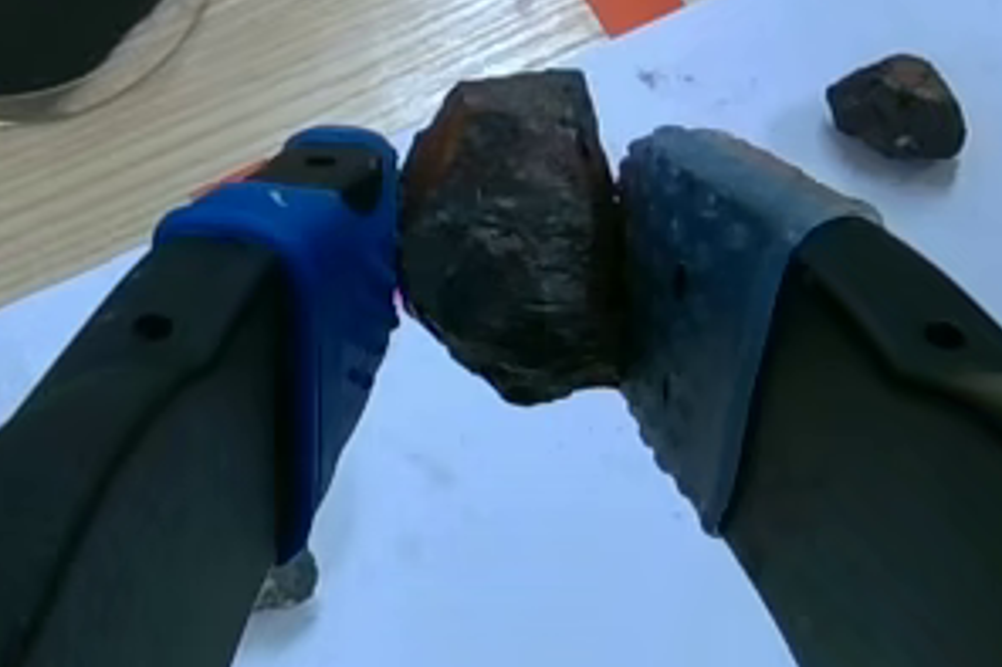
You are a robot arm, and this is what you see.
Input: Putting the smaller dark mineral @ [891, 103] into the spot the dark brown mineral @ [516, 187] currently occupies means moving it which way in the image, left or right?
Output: left
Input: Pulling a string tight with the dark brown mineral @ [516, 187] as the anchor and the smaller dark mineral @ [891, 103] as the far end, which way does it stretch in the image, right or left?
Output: right
